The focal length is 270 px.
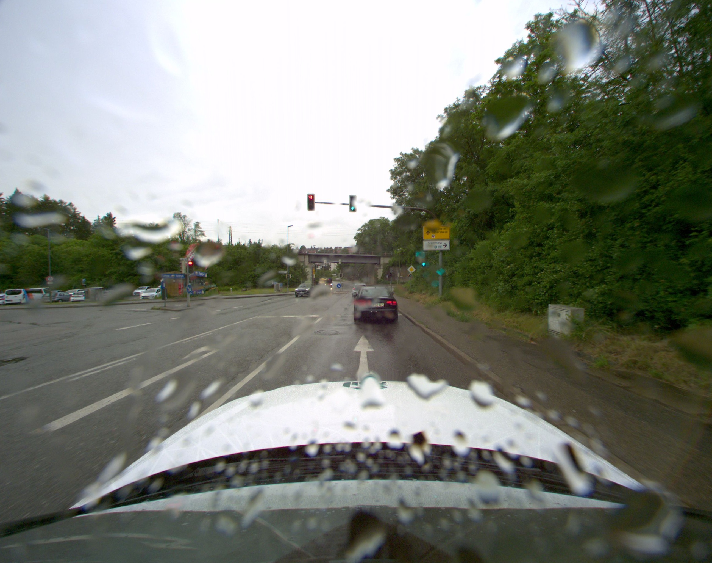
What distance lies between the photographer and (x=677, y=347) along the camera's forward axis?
438 cm

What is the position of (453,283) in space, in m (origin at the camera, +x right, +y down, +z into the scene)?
(5.68, 0.21, 16.32)

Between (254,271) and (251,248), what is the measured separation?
1030cm

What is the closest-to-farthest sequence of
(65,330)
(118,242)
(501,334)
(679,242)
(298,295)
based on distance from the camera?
(679,242) < (501,334) < (65,330) < (298,295) < (118,242)

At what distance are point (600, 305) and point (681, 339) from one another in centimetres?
132

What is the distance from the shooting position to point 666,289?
4531mm

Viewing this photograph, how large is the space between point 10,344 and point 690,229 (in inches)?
636

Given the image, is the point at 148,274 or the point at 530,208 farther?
the point at 148,274

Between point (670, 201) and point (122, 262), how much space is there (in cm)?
6430

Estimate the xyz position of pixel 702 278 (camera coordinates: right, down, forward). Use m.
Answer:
(5.10, -0.01, 3.98)

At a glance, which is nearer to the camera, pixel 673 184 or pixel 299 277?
pixel 673 184

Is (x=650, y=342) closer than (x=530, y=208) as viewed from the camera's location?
Yes

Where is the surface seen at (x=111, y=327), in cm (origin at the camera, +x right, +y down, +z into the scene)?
(-949, 179, 1014)

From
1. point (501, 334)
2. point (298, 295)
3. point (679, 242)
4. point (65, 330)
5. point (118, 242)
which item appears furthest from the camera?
point (118, 242)

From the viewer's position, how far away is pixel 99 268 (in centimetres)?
4922

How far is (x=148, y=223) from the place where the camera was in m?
79.5

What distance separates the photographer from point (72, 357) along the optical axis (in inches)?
232

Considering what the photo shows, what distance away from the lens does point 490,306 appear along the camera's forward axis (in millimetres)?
10812

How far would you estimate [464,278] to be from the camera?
14188 millimetres

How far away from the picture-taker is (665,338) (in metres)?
4.65

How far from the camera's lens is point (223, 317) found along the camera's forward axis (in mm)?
12665

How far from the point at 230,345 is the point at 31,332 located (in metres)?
9.32

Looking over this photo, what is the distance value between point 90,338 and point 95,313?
11.5 metres
